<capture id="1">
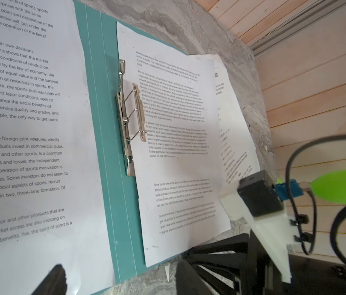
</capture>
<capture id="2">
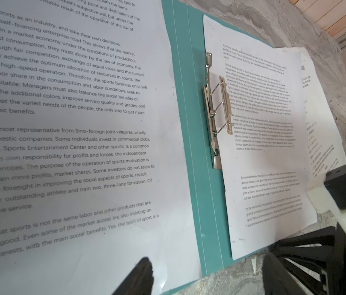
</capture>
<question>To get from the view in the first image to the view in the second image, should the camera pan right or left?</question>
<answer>Left.</answer>
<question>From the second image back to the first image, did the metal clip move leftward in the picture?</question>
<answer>Yes.</answer>
